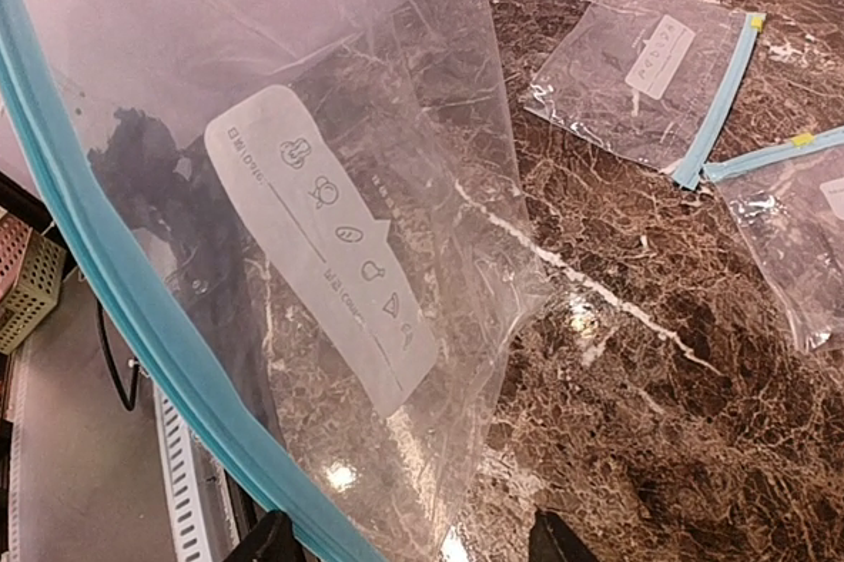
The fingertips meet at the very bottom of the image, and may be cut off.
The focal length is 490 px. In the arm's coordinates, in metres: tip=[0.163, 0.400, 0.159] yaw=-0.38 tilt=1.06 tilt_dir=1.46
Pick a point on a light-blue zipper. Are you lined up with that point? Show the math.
Light-blue zipper: pixel (687, 170)
Where the gripper would land if lowered vertically: (548, 542)
Error right in the picture ~ 0.119 m
Error up in the picture ~ 0.193 m
Picture right, in the arm's axes = (cos(yaw), sin(yaw)) = (cos(-0.38), sin(-0.38)) = (0.929, -0.371)
Picture up, in the arm's axes = (-sin(yaw), cos(yaw)) = (0.371, 0.929)
Move = error right * picture right + error up * picture up = 0.119 * (0.929, -0.371) + 0.193 * (0.371, 0.929) = (0.182, 0.135) m
Goal = tip + move = (0.163, 0.400) + (0.182, 0.135) = (0.345, 0.535) m
Distance to move = sqrt(0.182**2 + 0.135**2) = 0.227 m
Lined up (within 0.02 m)? 0.227 >= 0.02, so no
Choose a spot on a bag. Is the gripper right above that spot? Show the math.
Bag: pixel (643, 77)
Where the gripper would land if lowered vertically: (548, 542)
Error right in the picture ~ 0.119 m
Error up in the picture ~ 0.281 m
Picture right, in the arm's axes = (cos(yaw), sin(yaw)) = (cos(-0.38), sin(-0.38)) = (0.929, -0.371)
Picture up, in the arm's axes = (-sin(yaw), cos(yaw)) = (0.371, 0.929)
Move = error right * picture right + error up * picture up = 0.119 * (0.929, -0.371) + 0.281 * (0.371, 0.929) = (0.215, 0.217) m
Goal = tip + move = (0.163, 0.400) + (0.215, 0.217) = (0.378, 0.617) m
Distance to move = sqrt(0.215**2 + 0.217**2) = 0.305 m
Lined up (within 0.02 m)? 0.305 >= 0.02, so no
